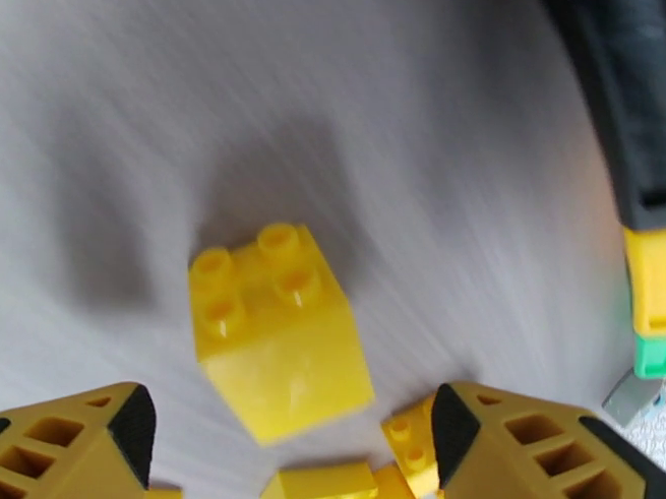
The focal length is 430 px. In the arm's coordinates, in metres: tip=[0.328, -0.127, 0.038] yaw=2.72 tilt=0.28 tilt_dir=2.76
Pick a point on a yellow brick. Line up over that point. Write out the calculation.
Yellow brick: pixel (279, 350)
Spot straight below the gripper: (288, 416)
Gap right in the picture ~ -0.002 m
Gap up in the picture ~ 0.022 m
Picture right, in the arm's axes = (cos(yaw), sin(yaw)) = (cos(2.72), sin(2.72)) = (-0.912, 0.409)
Picture up, in the arm's axes = (-sin(yaw), cos(yaw)) = (-0.409, -0.912)
Move = gap right * picture right + gap up * picture up = -0.002 * (-0.912, 0.409) + 0.022 * (-0.409, -0.912) = (-0.007, -0.021) m
New position = tip + move = (0.328, -0.127) + (-0.007, -0.021) = (0.321, -0.148) m
Distance to move = sqrt((-0.007)**2 + (-0.021)**2) = 0.022 m
Lined up before moving (within 0.02 m)? 0.022 >= 0.02, so no
